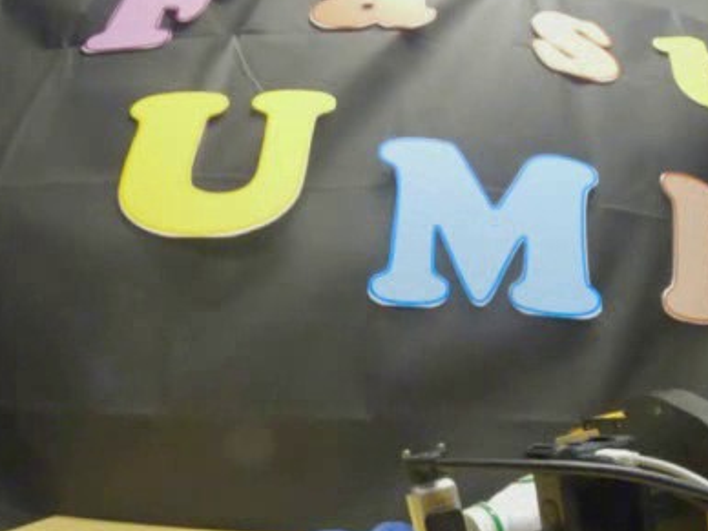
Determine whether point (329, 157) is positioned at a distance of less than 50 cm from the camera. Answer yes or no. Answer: No
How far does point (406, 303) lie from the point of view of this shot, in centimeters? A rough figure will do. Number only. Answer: 89
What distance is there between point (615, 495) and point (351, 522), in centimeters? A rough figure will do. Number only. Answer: 64
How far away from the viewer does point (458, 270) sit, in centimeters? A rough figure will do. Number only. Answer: 91
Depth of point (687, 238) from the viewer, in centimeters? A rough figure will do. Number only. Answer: 96
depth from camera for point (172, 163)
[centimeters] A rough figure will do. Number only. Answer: 94
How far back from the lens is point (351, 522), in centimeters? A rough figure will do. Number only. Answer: 80
